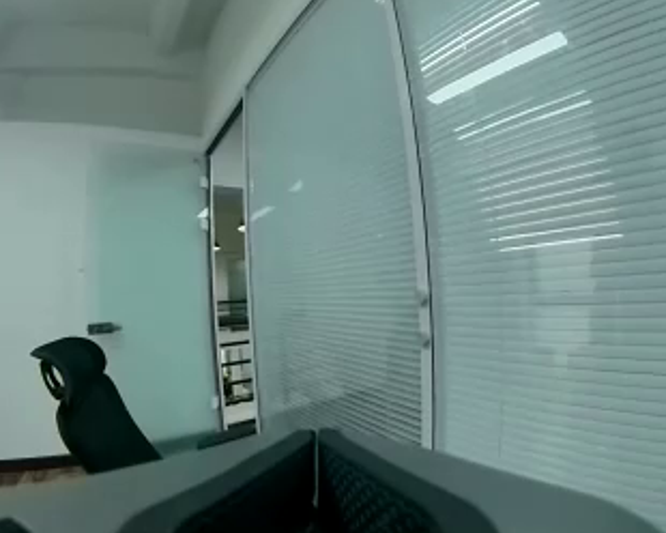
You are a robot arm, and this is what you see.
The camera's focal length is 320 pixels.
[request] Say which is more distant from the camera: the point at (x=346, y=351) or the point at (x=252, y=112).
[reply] the point at (x=252, y=112)
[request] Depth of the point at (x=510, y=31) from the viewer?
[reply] 0.54 metres
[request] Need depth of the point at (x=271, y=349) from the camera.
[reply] 1.46 metres
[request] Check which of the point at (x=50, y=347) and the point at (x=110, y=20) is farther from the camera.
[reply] the point at (x=110, y=20)
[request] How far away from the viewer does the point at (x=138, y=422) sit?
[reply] 2.01 metres
